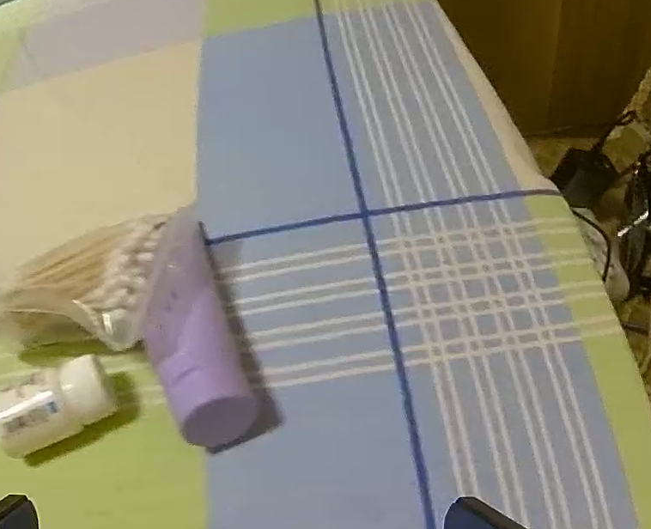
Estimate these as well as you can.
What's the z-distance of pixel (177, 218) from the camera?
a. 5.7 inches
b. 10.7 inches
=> b.
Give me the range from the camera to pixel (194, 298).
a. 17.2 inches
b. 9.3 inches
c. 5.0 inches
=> b.
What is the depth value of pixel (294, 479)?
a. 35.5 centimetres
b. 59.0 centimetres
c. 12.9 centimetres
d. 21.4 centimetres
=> d.
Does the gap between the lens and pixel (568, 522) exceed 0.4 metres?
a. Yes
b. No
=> b.
